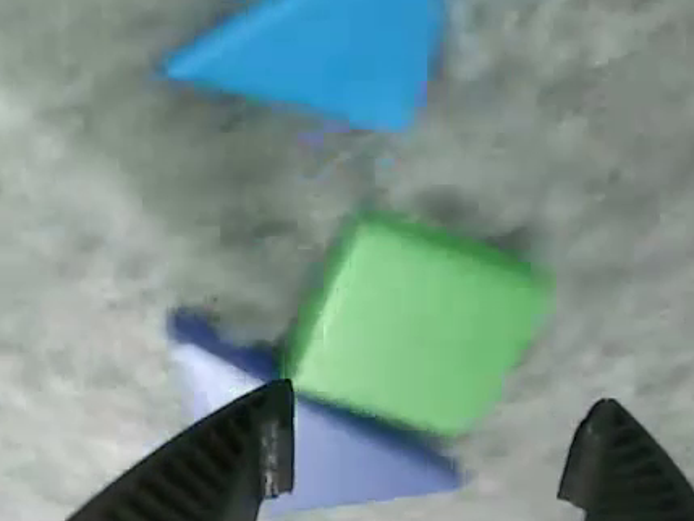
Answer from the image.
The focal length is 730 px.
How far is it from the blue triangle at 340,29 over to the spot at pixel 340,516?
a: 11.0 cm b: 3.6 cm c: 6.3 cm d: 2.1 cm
a: 11.0 cm
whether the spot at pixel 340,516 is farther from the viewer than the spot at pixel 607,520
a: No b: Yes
b: Yes
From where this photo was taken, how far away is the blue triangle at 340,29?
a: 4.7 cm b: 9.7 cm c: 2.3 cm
b: 9.7 cm
